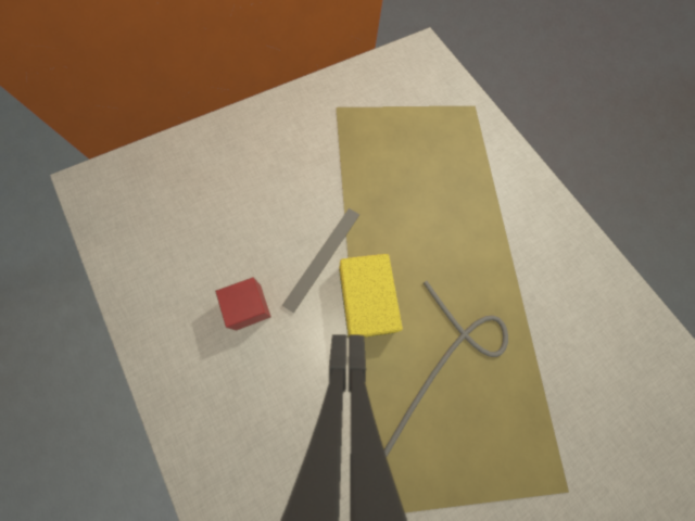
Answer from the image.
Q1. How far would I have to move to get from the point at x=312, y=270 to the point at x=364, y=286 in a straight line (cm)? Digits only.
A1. 7.5

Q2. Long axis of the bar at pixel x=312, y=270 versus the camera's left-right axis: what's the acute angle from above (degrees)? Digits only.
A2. 58

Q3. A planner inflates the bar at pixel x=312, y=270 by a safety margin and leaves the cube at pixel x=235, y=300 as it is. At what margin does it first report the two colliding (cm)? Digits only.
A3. 1.6

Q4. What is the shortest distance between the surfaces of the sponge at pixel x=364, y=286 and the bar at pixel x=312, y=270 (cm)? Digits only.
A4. 1.6

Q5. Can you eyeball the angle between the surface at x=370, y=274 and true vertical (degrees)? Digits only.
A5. 90

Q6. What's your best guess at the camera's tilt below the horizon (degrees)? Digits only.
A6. 72

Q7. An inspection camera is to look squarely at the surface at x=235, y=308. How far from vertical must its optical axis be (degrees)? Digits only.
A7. 0

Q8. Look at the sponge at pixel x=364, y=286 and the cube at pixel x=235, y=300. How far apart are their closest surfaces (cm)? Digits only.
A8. 8.8

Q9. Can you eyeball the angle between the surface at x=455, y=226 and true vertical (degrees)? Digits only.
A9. 90

